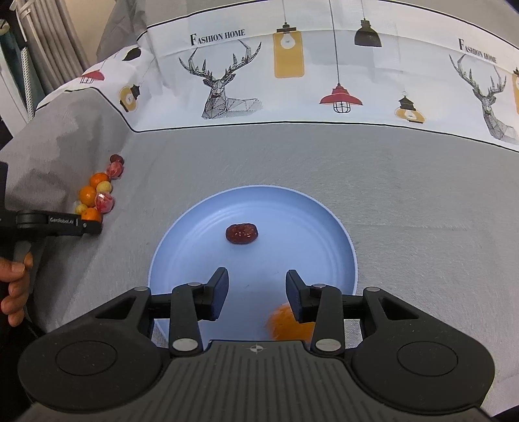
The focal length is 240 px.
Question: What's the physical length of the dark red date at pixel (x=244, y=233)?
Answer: 3.4 centimeters

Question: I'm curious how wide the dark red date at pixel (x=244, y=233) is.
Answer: 2.1 centimeters

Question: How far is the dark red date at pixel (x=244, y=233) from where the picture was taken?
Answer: 24.7 centimeters

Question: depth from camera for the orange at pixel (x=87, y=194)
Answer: 33.5 centimeters

